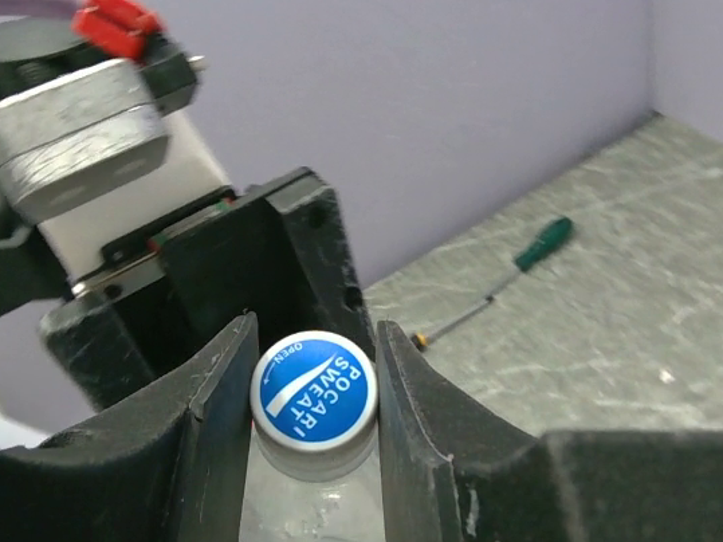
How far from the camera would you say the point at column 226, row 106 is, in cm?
63.5
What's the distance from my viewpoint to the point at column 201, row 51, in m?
0.598
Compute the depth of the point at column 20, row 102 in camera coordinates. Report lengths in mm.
133
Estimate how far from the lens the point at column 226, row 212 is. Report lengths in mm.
189
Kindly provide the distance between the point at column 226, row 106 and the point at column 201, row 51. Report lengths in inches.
2.5
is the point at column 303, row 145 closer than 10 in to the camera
no
